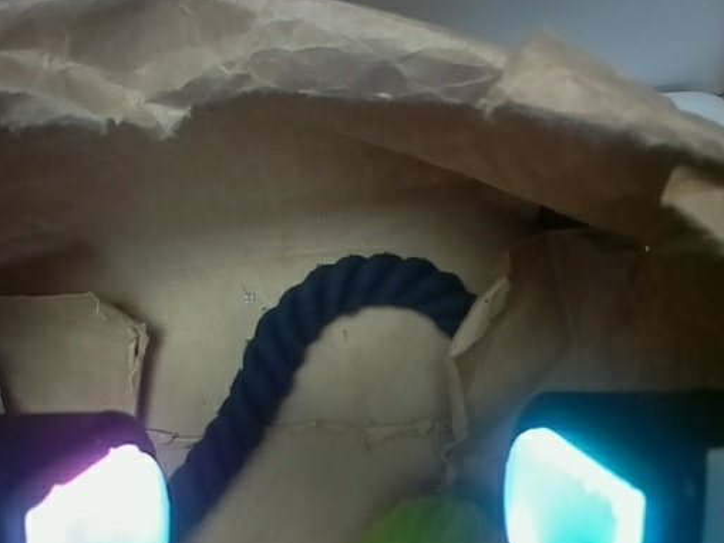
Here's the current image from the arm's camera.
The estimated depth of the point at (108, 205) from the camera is 14.1 centimetres.
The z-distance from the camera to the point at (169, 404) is 15.5 centimetres.
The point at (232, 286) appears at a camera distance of 15.8 centimetres.
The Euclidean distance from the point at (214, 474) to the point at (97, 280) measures 7.7 centimetres.
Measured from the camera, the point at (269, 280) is 15.8 centimetres away.
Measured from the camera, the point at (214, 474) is 14.7 centimetres away.
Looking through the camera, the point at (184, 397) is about 15.5 centimetres away.
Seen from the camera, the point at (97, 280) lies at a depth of 15.4 centimetres.
